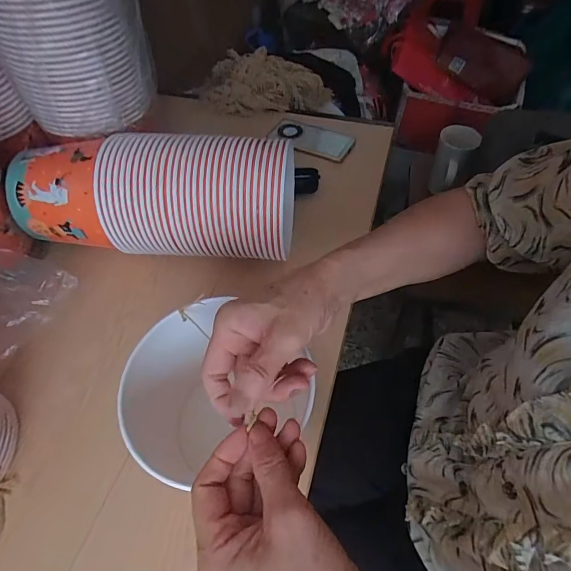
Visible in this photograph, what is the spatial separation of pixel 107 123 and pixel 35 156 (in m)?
0.101

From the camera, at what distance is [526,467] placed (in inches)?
10.33

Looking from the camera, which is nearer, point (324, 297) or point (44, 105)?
point (324, 297)

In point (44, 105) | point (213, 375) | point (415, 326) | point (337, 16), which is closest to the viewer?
point (213, 375)

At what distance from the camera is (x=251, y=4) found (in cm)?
115.3

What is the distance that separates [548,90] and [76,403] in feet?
5.946

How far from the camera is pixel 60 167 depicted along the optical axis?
472 millimetres

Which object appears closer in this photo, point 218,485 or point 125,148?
point 218,485

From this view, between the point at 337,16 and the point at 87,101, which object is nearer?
the point at 87,101

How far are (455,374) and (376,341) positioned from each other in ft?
2.278

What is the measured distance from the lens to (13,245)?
1.679 ft

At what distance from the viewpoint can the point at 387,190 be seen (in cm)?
139.4

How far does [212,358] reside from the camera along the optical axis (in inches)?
11.41

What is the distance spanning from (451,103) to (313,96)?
58.7 centimetres

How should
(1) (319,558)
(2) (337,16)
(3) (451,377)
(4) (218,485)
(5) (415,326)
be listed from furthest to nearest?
(2) (337,16) > (5) (415,326) > (3) (451,377) > (4) (218,485) > (1) (319,558)

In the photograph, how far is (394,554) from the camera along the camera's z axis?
502 millimetres

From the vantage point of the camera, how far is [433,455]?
1.253ft

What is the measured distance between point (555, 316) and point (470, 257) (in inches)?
5.44

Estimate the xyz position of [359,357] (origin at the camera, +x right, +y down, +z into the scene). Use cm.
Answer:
(22.7, 21.7, 114.8)

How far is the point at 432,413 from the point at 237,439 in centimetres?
24.4

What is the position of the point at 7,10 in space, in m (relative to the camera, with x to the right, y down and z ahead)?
(-0.301, -0.298, 0.402)

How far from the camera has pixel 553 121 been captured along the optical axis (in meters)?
0.733

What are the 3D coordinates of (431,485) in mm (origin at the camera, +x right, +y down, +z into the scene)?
(142, 193, 367)
